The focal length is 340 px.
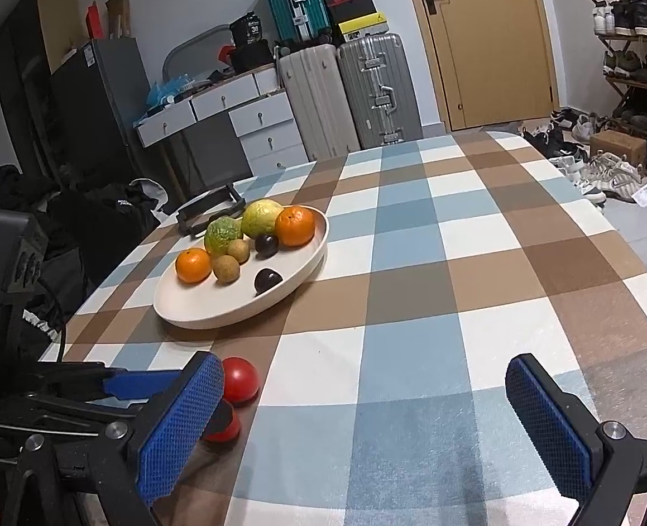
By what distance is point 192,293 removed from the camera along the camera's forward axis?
366 millimetres

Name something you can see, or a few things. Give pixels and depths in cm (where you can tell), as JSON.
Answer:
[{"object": "tomatoes", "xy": [240, 379], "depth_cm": 21.0}, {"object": "plate", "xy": [215, 312]}]

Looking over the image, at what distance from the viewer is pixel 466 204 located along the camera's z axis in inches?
14.02

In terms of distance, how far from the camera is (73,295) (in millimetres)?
682

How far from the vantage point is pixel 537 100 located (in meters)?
2.22

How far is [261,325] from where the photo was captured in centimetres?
28.8

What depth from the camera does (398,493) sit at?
5.39 inches

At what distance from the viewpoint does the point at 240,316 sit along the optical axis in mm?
278

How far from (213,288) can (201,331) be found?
0.214 ft

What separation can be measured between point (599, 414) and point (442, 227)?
0.24 m

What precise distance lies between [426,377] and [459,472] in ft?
0.22

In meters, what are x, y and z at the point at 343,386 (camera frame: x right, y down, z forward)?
(0.012, 0.078, 0.207)

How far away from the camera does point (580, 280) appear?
204 millimetres

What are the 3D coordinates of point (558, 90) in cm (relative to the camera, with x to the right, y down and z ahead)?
(191.8, -147.2, 209.1)

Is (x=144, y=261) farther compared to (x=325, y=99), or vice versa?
(x=325, y=99)

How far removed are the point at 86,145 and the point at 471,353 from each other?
111.19 inches

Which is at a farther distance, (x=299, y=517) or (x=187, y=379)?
(x=299, y=517)

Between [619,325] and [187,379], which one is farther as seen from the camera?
[619,325]
